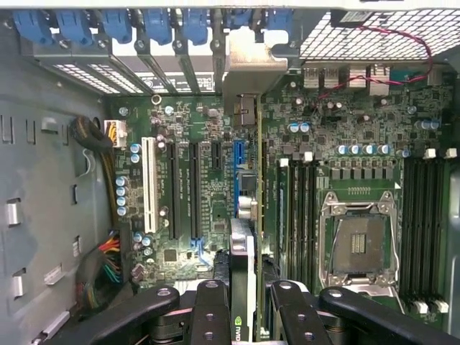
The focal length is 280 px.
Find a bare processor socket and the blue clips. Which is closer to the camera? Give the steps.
Bare processor socket: pixel (358, 244), depth ≈ 27.5 cm
Blue clips: pixel (159, 24), depth ≈ 13.7 cm
Comparison: 13.7 < 27.5
Closer: blue clips
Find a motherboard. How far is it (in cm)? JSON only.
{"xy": [193, 122], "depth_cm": 26.2}
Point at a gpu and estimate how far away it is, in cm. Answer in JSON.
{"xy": [241, 273], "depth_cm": 12.6}
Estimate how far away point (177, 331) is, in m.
0.093
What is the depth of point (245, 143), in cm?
26.3
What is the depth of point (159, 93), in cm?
25.3
